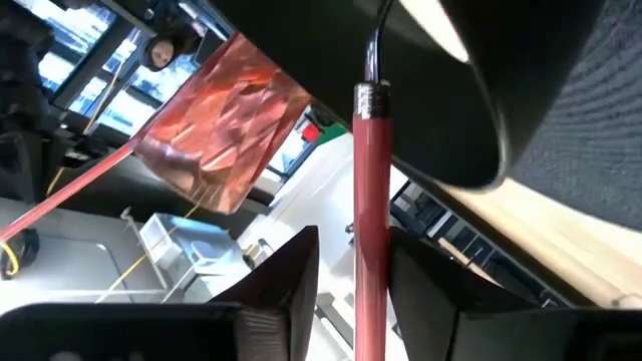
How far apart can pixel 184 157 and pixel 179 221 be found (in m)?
4.073

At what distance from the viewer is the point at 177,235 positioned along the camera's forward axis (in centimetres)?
365.4

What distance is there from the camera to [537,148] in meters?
0.182

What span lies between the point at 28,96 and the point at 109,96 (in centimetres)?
314.7

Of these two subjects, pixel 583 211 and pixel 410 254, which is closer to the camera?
pixel 410 254

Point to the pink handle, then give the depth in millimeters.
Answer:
(369, 210), 95 millimeters

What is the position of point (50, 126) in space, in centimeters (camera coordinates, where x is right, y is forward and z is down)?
(-32.4, 38.1, -6.7)

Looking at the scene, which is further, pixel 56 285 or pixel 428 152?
pixel 56 285

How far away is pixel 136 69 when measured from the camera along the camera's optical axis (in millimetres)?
2964

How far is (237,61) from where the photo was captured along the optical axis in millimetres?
208

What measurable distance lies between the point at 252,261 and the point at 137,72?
8.406 feet

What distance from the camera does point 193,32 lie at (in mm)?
2241

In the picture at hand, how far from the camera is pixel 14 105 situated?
349 millimetres

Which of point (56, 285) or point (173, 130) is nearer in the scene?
point (173, 130)

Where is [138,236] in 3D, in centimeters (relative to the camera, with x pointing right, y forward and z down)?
(-213.3, 371.8, 60.6)

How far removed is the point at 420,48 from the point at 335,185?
4.704 meters

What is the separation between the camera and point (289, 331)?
6.0 cm

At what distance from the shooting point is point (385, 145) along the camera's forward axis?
93 mm
